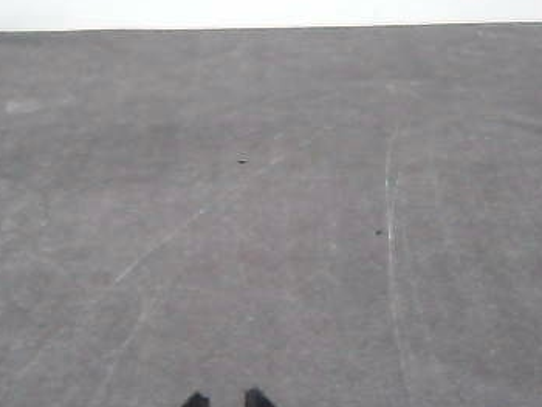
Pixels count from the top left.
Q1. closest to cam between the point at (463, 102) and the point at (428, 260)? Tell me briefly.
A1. The point at (428, 260) is closer to the camera.

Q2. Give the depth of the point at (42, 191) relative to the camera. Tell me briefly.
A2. Roughly 41.4 cm.

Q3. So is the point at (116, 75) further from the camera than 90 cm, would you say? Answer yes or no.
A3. no

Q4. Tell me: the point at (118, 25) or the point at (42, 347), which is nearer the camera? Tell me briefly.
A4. The point at (42, 347), it seems.

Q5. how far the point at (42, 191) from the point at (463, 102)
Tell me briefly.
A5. ~31.6 cm

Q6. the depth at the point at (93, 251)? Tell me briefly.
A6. It's about 35.9 cm away.

